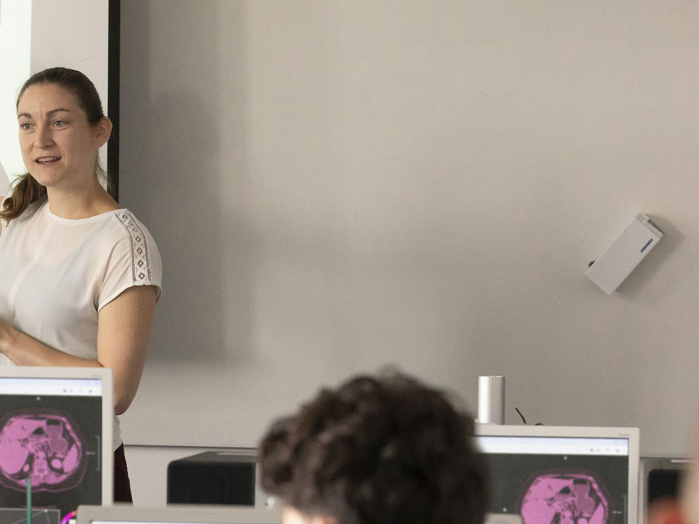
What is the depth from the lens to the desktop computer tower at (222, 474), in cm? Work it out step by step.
Opposite edges: (166, 495), (265, 495)
True span parallel to the image plane ≈ 19.4 cm
Span in the image = 265 − 166 = 99 px
Focal length ≈ 2970 px
Distance from the camera = focal length × true span / span in the image = 2970 × 19.4 / 99 = 582.0 cm
